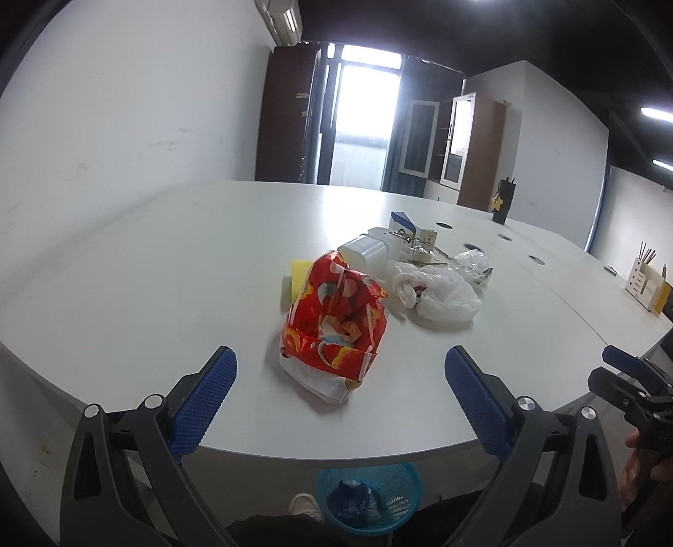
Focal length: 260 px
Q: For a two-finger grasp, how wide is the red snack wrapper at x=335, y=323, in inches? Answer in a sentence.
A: The real width of the red snack wrapper at x=335, y=323 is roughly 3.1 in.
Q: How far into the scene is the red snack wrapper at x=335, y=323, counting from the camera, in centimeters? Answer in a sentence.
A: From where the picture was taken, the red snack wrapper at x=335, y=323 is about 23.2 cm away.
